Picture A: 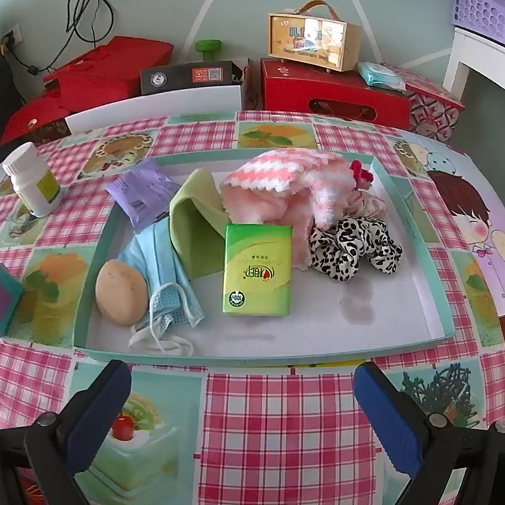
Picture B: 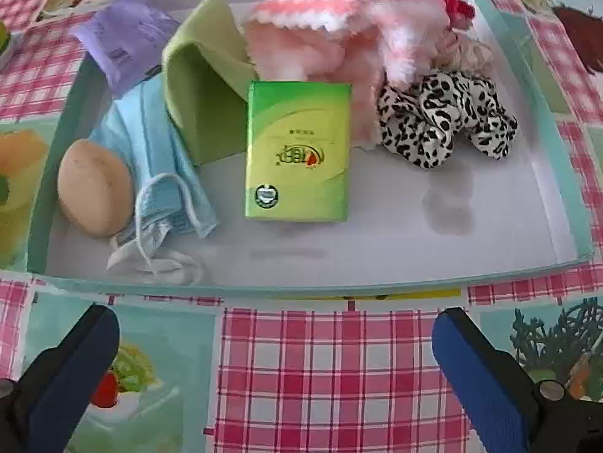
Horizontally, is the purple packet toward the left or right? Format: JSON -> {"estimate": "left"}
